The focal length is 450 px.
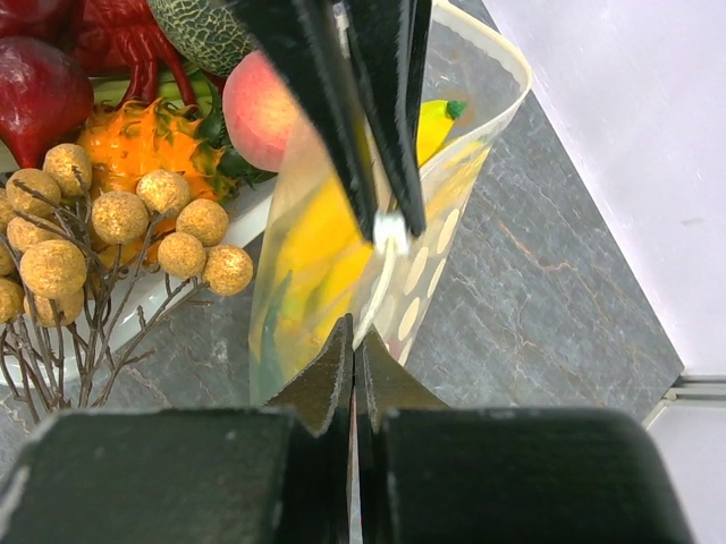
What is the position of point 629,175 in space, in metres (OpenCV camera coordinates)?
(0.332, -0.121, 0.544)

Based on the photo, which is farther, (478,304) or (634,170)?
(634,170)

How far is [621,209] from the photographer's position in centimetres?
56.9

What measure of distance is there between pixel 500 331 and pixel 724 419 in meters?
0.32

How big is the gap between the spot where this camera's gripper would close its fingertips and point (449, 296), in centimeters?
31.3

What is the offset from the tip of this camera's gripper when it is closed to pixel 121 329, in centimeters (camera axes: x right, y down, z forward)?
(-11.9, 0.8, 7.4)

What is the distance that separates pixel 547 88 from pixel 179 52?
0.47 m

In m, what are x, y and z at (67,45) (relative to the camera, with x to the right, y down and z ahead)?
(-0.171, -0.133, 0.256)

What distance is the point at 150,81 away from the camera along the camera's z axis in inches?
12.50

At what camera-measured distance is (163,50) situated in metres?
0.32

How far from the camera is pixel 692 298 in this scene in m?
0.55

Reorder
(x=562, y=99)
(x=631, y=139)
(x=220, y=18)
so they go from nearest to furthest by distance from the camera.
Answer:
(x=220, y=18) < (x=631, y=139) < (x=562, y=99)

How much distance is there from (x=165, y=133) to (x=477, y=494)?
11.07 inches

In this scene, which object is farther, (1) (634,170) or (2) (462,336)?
(1) (634,170)

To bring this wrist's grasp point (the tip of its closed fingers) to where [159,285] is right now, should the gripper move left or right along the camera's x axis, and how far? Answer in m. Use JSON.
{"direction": "left", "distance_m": 0.104}

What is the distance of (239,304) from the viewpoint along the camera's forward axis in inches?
14.27

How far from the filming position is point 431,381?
1.374 ft

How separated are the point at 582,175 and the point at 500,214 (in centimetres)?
16.3

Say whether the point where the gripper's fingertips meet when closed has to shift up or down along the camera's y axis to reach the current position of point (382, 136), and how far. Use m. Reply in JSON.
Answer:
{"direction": "up", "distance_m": 0.056}

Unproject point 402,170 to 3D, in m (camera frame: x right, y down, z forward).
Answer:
(0.011, -0.028, 0.122)

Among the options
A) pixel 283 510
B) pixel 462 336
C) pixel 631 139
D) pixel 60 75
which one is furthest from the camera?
pixel 631 139

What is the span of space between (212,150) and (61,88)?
8.6 cm

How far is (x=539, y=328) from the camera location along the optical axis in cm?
48.9

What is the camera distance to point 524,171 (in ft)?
1.75

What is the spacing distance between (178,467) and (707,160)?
60.5cm

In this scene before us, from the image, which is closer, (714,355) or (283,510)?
(283,510)

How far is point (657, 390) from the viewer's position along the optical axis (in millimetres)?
545
